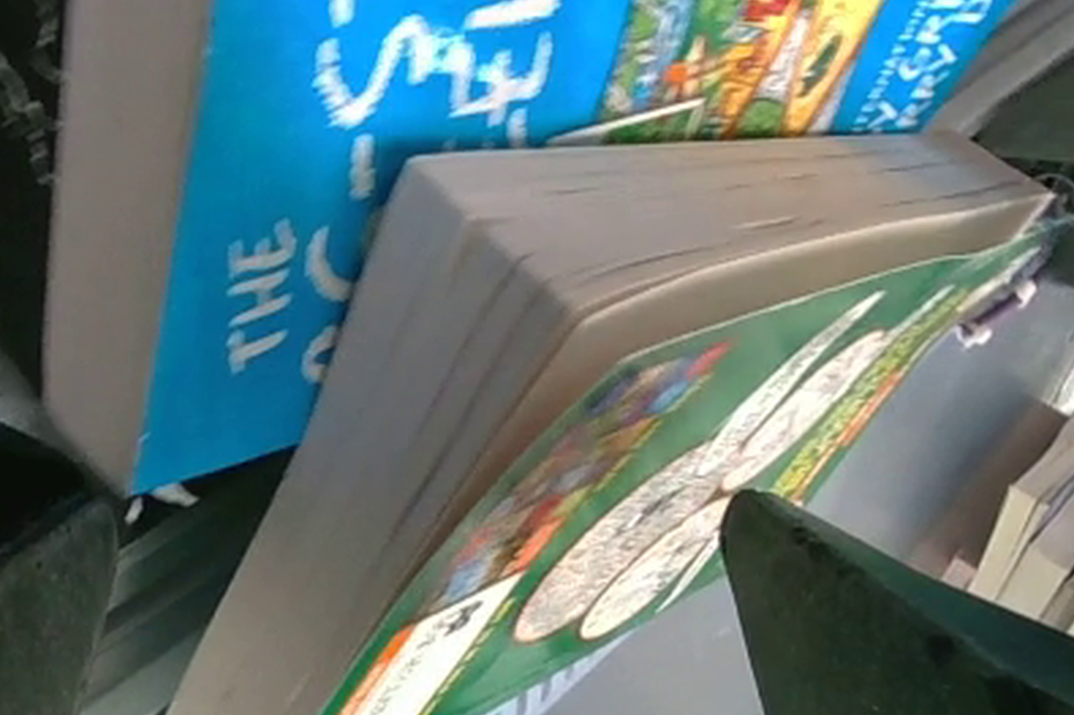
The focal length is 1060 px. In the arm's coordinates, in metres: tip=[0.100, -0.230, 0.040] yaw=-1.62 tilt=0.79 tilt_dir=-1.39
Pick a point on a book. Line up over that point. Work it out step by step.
Book: pixel (599, 338)
Spot straight below the gripper: (422, 511)
Gap right in the image ≈ 0.006 m
Gap up in the image ≈ 0.040 m
Image right, in the arm's axes = (cos(yaw), sin(yaw)) = (cos(-1.62), sin(-1.62)) = (-0.049, -0.999)
Image up, in the arm's axes = (-sin(yaw), cos(yaw)) = (0.999, -0.049)
Move = gap right * image right + gap up * image up = 0.006 * (-0.049, -0.999) + 0.040 * (0.999, -0.049) = (0.040, -0.008) m
New position = tip + move = (0.100, -0.230) + (0.040, -0.008) = (0.140, -0.238) m
Length of the move = sqrt(0.040^2 + (-0.008)^2) = 0.041 m
Already lined up (within 0.02 m)? 0.041 >= 0.02, so no
